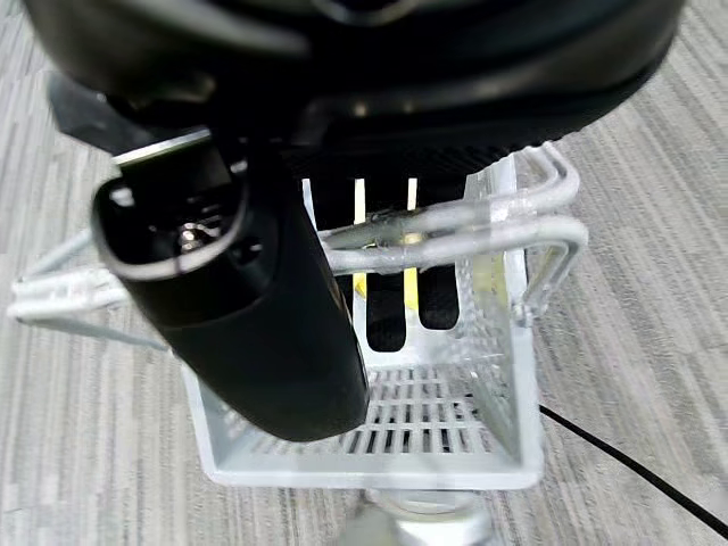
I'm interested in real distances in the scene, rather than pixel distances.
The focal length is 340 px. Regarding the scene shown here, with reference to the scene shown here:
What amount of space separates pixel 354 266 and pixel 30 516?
1061mm

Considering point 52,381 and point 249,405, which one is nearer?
point 249,405

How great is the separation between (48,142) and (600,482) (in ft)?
5.77

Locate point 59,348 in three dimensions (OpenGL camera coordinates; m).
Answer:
(-0.749, -0.161, -0.853)

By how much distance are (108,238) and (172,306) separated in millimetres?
14

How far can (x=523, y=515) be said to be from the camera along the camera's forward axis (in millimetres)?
503

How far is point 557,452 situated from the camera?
52.0cm

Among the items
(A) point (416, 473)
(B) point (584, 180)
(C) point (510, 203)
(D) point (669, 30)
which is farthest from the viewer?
(B) point (584, 180)

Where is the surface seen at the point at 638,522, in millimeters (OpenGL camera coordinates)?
(379, -327, -465)

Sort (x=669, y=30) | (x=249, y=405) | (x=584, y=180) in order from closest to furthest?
(x=669, y=30) → (x=249, y=405) → (x=584, y=180)

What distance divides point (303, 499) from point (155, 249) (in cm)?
65.5

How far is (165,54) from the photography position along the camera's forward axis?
4.4cm

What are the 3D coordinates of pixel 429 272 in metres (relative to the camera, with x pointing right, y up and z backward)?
(0.022, 0.004, -0.113)

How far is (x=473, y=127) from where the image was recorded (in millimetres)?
56

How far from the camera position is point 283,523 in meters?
0.58

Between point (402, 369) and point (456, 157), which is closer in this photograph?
point (456, 157)

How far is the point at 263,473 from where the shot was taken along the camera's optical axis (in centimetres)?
27.2

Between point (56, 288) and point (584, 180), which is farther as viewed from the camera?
point (584, 180)

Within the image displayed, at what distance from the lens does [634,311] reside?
0.56 metres

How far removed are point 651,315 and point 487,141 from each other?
26.17 inches

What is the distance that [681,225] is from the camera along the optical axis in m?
0.58

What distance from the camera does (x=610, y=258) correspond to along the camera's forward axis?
1.953ft

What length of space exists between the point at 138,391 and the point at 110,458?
138mm
